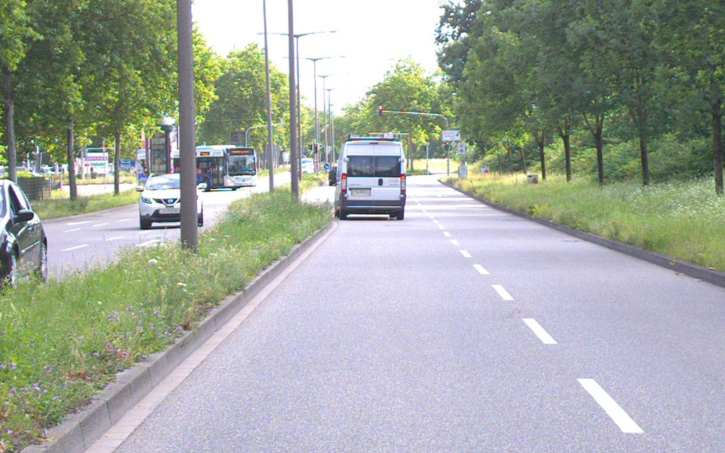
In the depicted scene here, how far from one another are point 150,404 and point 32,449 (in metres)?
3.80

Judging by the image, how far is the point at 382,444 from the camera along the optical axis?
11.2 metres

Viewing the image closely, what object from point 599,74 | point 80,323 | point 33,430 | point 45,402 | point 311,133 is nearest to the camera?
point 33,430

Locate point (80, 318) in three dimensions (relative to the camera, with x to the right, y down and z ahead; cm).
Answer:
(-201, 65, 1423)

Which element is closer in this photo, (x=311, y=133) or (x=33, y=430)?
(x=33, y=430)

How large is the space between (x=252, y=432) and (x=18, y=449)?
9.10ft

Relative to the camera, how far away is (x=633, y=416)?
1243cm

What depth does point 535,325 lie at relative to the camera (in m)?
19.9

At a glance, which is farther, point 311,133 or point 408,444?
point 311,133

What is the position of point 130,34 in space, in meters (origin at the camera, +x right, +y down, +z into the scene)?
(-9.18, -7.58, 79.01)

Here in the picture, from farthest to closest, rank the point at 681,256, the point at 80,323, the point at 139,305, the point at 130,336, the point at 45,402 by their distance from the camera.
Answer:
the point at 681,256
the point at 139,305
the point at 130,336
the point at 80,323
the point at 45,402

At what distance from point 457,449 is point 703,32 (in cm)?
3171

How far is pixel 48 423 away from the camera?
409 inches

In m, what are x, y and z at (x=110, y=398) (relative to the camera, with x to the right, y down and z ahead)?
(-1.50, 1.01, 11.93)

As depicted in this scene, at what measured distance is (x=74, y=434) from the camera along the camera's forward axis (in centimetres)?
1036

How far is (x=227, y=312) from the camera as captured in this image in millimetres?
18295

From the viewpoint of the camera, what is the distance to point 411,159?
62.6 metres

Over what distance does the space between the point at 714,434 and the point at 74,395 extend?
372cm

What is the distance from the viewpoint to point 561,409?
504 inches

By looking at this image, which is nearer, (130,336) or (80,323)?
(80,323)

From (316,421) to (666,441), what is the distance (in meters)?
2.20

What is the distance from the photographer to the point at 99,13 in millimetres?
76831

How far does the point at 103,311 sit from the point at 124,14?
65.2 metres
